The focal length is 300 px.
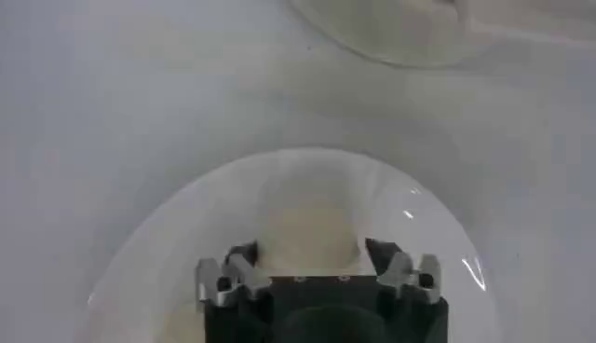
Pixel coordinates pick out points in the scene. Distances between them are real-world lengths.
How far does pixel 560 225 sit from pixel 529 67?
0.16m

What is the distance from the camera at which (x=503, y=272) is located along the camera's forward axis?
277 mm

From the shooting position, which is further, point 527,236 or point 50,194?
point 527,236

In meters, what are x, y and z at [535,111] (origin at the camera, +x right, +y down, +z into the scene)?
(0.231, -0.063, 0.295)

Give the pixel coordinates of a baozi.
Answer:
(307, 228)

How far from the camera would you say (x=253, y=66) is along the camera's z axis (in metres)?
0.24

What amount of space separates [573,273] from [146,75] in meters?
0.42

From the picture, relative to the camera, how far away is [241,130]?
0.23 m

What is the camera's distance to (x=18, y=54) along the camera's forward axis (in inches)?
8.05

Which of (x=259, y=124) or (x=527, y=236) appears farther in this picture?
(x=527, y=236)

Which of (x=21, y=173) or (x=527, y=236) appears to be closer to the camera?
(x=21, y=173)

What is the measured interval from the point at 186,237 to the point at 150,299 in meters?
0.05

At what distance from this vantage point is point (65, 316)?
201 millimetres

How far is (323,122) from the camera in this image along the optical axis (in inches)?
9.75

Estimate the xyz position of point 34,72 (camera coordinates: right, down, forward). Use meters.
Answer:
(-0.182, -0.071, 0.206)

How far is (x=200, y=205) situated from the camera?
0.667ft

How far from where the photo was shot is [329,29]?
24.4cm

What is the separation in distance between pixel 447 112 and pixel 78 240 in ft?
1.02
